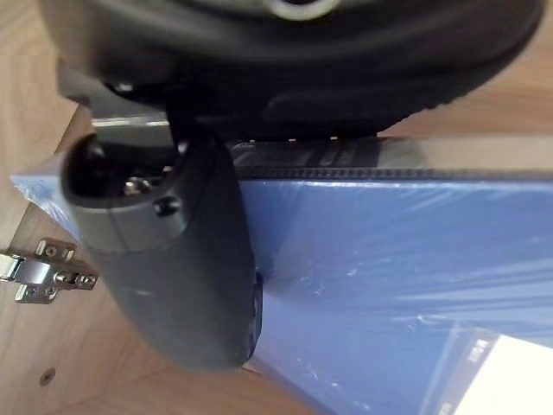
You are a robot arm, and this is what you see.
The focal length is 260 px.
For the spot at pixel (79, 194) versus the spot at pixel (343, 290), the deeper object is the spot at pixel (343, 290).
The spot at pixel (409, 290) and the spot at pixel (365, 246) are 0.02 m apart.
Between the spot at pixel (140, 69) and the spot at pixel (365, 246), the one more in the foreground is the spot at pixel (140, 69).
